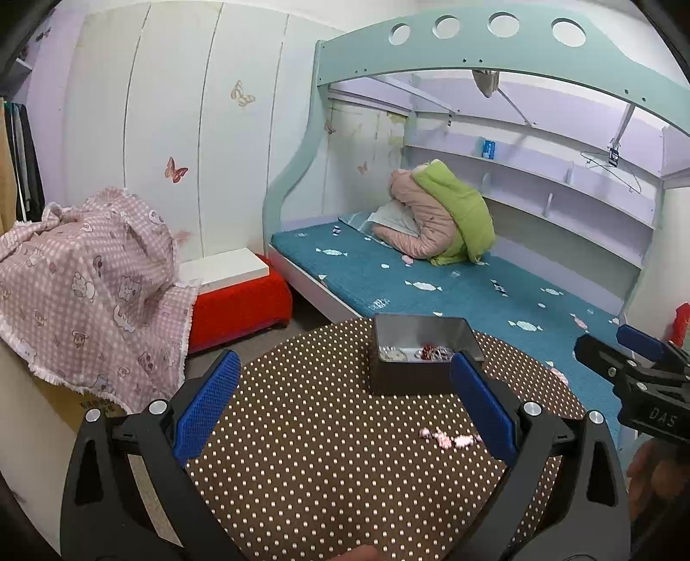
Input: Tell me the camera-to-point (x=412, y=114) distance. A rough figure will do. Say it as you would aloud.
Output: one hundred seventy-six centimetres
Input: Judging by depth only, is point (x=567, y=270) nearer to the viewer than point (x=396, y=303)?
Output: no
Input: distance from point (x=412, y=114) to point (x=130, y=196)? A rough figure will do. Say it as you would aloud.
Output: one hundred ninety-seven centimetres
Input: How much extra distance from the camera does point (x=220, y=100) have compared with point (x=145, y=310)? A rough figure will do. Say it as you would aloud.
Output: eighteen centimetres
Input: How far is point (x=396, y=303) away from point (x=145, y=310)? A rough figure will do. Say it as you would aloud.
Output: one hundred one centimetres
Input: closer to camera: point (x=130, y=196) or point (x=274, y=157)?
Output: point (x=130, y=196)
